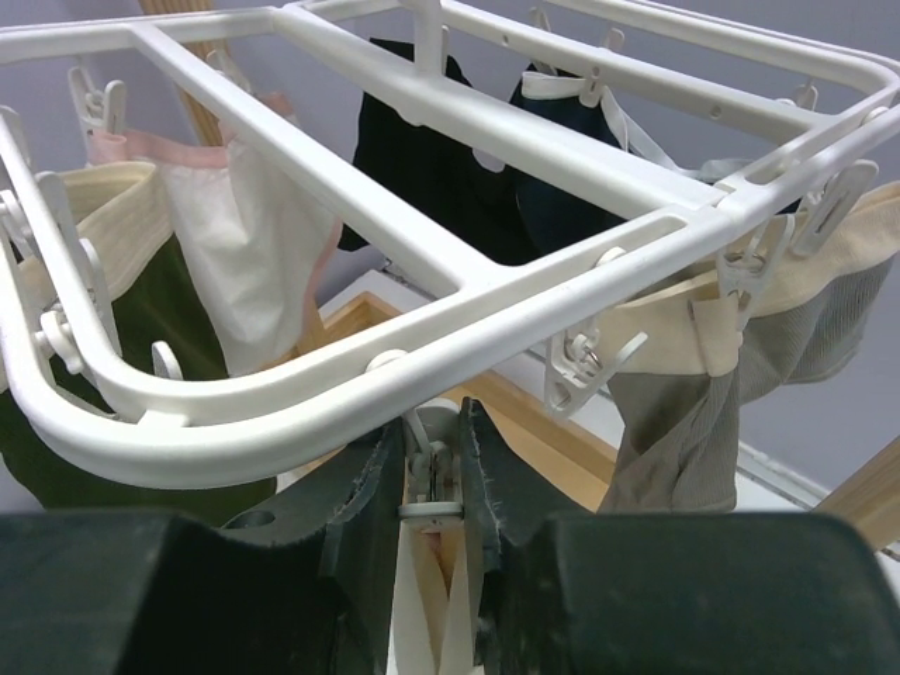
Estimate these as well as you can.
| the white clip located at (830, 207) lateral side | right |
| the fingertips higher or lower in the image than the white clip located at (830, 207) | lower |
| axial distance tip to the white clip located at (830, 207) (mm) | 120 |
